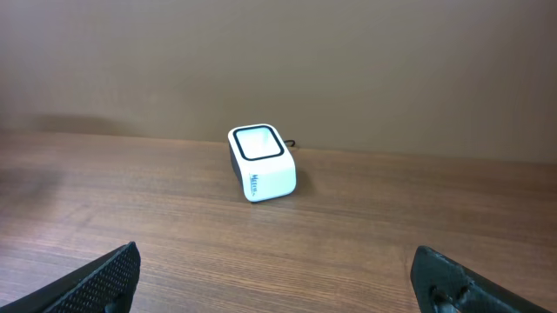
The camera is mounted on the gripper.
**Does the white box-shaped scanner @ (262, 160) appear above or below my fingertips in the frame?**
above

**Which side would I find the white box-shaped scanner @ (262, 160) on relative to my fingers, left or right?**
left

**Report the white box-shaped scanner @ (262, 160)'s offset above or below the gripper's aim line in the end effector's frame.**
120 millimetres down

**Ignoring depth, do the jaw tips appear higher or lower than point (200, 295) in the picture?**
higher

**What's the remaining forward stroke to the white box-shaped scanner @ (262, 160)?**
approx. 331 millimetres

